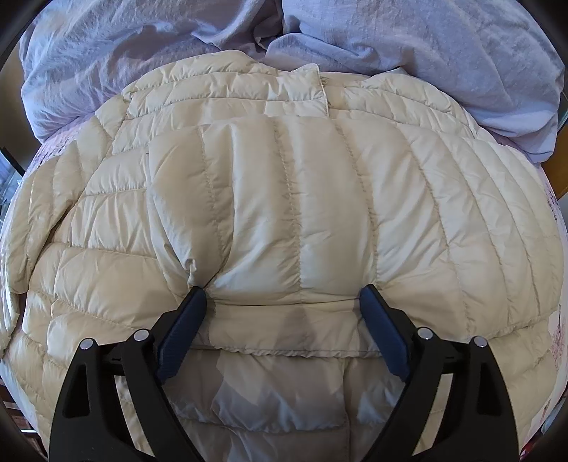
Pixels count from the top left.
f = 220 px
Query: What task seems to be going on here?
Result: Folding a puffy jacket
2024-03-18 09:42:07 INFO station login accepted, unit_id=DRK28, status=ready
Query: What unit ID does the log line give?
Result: The unit ID is DRK28.
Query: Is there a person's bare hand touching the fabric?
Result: No, there is no bare hand in view.
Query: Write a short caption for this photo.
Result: A shiny beige quilted garment is spread out in front of two dark gripper jaws.
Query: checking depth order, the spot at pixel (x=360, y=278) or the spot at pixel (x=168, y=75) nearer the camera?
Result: The spot at pixel (x=360, y=278)
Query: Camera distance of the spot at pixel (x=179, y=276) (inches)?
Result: About 4.1 inches
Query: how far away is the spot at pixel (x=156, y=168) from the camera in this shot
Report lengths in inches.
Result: About 3.9 inches
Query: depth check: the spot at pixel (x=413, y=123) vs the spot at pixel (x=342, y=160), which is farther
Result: The spot at pixel (x=413, y=123)
